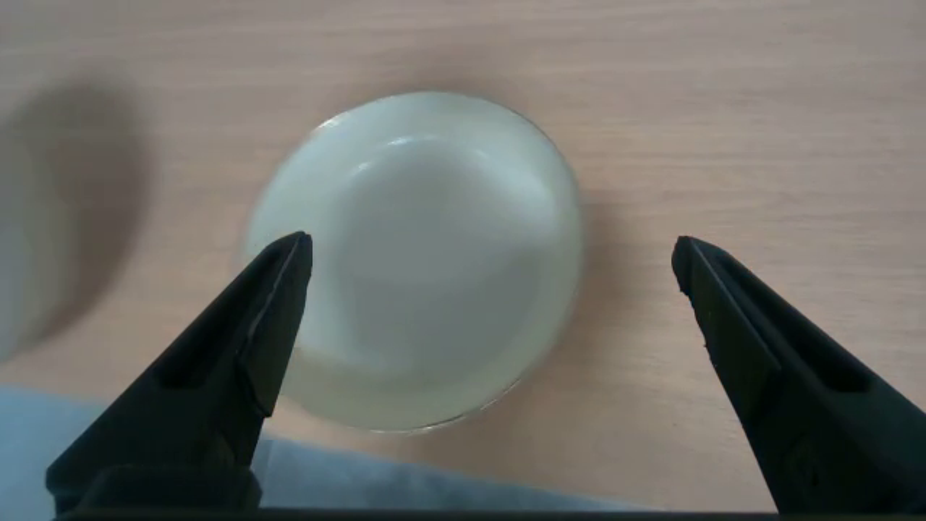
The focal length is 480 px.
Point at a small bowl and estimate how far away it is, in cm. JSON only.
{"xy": [426, 185], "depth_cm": 19.5}
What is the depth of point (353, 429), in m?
0.16
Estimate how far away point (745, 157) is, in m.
0.18
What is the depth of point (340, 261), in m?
0.19
